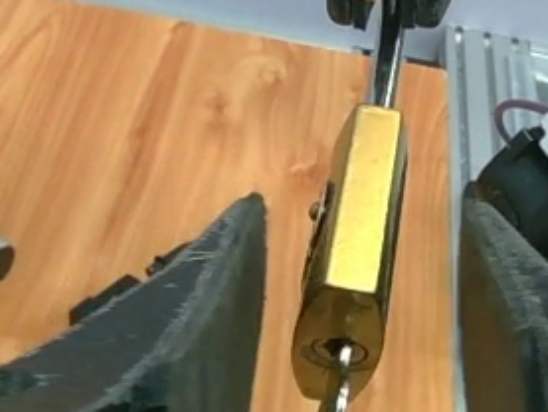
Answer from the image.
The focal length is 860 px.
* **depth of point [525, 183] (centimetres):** 54.4
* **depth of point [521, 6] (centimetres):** 81.9
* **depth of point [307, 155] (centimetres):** 71.7
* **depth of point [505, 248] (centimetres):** 11.3
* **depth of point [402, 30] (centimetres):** 13.6
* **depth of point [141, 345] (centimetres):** 8.6
